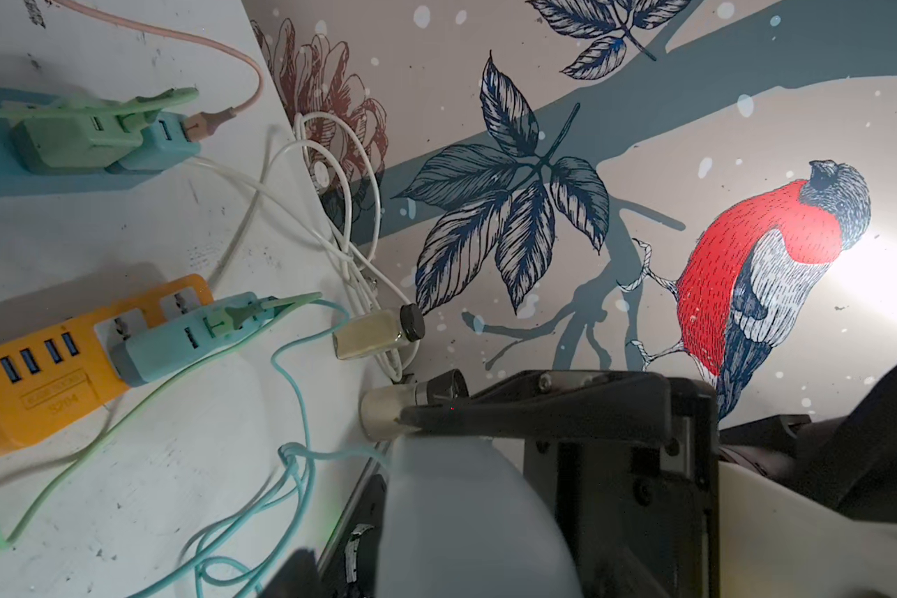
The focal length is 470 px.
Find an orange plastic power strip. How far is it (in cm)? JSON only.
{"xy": [20, 390], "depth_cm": 23.3}
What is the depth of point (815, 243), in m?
0.60
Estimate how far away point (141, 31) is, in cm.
40.7
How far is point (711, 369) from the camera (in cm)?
68.2
